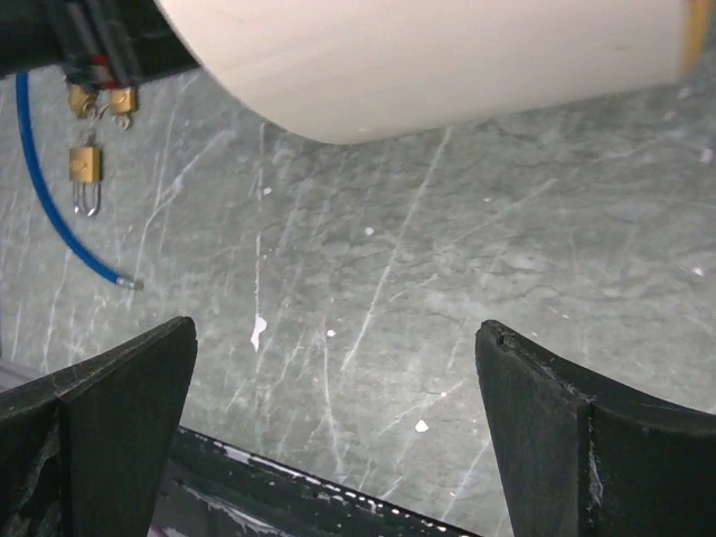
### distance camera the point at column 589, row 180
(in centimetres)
31.3 cm

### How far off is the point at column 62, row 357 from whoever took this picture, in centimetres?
64.0 cm

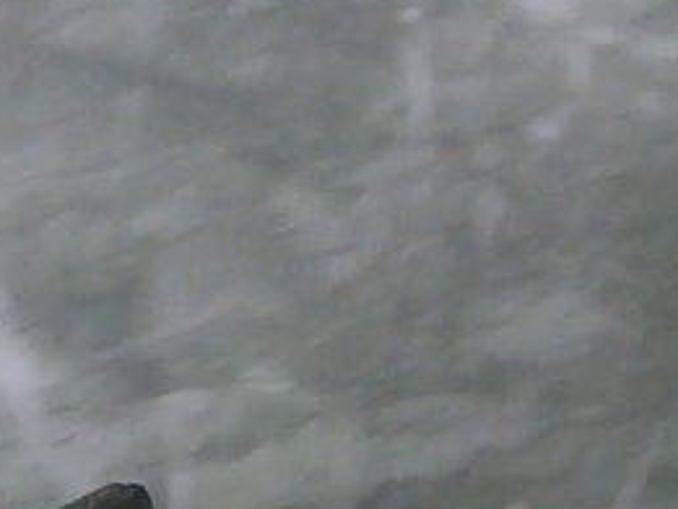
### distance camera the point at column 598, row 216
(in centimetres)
16.8 cm

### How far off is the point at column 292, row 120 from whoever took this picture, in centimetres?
16.0 cm

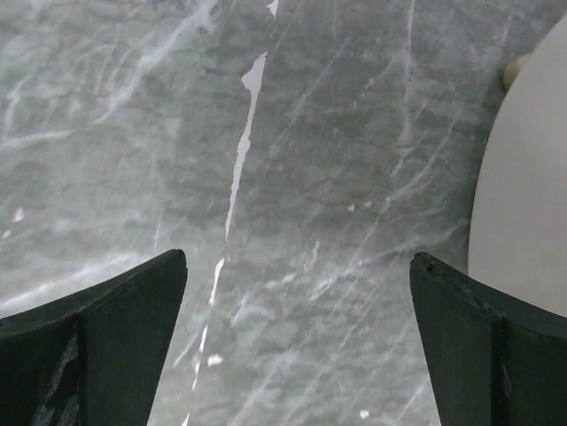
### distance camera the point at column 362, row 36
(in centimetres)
20.9 cm

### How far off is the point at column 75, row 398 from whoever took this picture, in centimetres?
8.4 cm

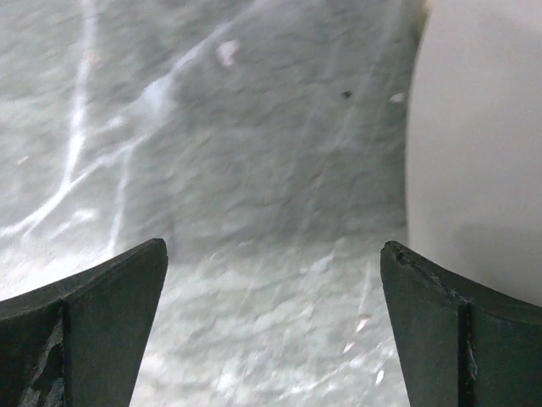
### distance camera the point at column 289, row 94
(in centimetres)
15.3 cm

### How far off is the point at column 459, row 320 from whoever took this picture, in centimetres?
7.8 cm

